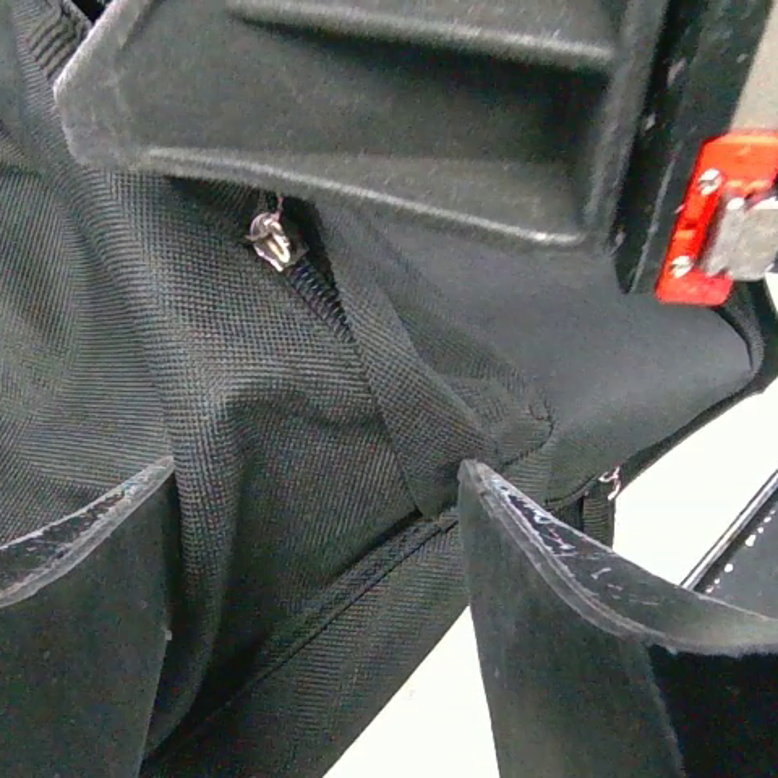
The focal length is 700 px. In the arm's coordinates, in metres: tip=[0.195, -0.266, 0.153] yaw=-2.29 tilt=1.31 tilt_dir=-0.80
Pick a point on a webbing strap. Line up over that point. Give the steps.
Webbing strap: at (397, 391)
Spot straight below the gripper: (324, 475)
Gap right in the picture ≈ 0.010 m
Gap up in the picture ≈ 0.013 m
Picture right, in the arm's axes = (cos(yaw), sin(yaw)) = (cos(-2.29), sin(-2.29)) = (-0.659, -0.752)
Picture up, in the arm's axes = (-sin(yaw), cos(yaw)) = (0.752, -0.659)
Move = gap right * picture right + gap up * picture up = 0.010 * (-0.659, -0.752) + 0.013 * (0.752, -0.659) = (0.003, -0.016) m
Target = tip + move = (0.195, -0.266) + (0.003, -0.016) = (0.198, -0.282) m
Distance to move = sqrt(0.003^2 + (-0.016)^2) = 0.016 m
Lined up to begin with (within 0.02 m)? 0.016 < 0.02, so yes
